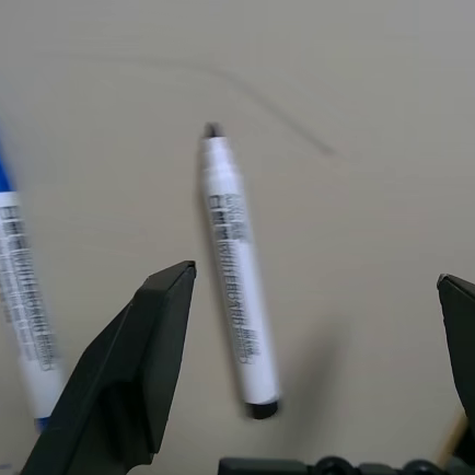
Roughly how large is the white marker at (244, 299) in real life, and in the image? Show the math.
Real size: about 13.9 cm
Endpoints: (211, 123), (266, 417)
Size in the image = sqrt((266 - 211)^2 + (417 - 123)^2) = 299 px
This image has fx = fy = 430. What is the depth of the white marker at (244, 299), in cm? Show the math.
Distance = focal length * real size / size in the image = 430 * 13.9 / 299 = 20.0 cm
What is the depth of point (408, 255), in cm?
19.7
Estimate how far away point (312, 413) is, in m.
0.211
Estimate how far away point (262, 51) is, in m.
0.179
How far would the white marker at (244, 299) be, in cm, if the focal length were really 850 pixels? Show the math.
Distance = focal length * real size / size in the image = 850 * 13.9 / 299 = 39.5 cm
